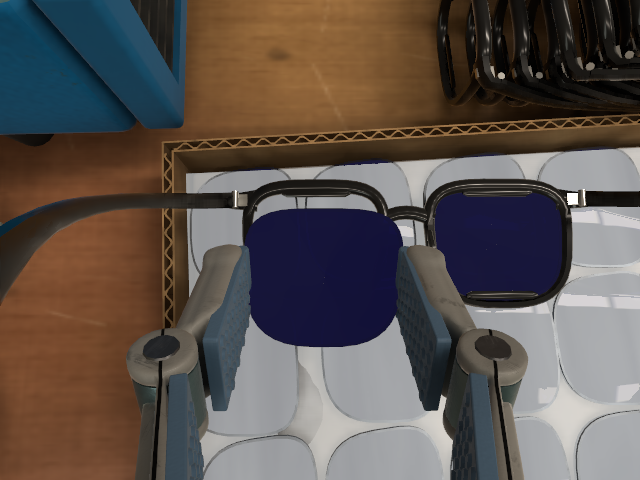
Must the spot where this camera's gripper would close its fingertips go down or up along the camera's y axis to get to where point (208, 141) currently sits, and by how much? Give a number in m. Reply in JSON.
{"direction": "up", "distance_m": 0.057}

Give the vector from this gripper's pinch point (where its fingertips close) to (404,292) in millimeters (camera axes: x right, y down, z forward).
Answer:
(24, -3, 0)

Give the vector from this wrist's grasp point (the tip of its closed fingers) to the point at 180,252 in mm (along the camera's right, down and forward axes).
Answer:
(-55, -14, 38)

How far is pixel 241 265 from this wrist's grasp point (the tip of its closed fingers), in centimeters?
2.7

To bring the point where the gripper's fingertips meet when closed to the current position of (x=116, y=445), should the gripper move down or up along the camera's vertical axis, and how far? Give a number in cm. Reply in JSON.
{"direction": "down", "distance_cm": 6.6}

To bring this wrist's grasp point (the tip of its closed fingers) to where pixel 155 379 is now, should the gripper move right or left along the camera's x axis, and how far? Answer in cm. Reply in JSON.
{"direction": "left", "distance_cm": 3.5}

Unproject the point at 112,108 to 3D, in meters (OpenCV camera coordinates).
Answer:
(-0.075, -0.047, 0.163)

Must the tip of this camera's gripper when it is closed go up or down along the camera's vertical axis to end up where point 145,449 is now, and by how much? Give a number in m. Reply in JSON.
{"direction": "down", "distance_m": 0.021}

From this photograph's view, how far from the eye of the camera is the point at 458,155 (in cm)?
19.8

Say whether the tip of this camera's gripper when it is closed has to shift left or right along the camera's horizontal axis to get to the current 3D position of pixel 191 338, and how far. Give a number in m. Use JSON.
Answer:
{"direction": "left", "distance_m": 0.030}

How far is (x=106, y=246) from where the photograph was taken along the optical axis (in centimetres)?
20.0

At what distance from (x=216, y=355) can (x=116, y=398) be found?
0.366ft

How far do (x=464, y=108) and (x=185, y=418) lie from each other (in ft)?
0.612

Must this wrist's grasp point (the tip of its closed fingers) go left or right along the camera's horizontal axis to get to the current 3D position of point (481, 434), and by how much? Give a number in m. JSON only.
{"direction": "right", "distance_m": 0.028}

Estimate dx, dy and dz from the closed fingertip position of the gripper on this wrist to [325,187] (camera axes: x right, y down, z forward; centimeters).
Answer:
(0.1, -3.9, 4.3)

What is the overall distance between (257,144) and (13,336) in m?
0.134

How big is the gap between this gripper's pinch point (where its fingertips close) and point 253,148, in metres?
0.072

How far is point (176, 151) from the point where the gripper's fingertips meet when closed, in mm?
86

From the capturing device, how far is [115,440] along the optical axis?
0.186 metres

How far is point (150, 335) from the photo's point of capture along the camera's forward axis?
10.2cm
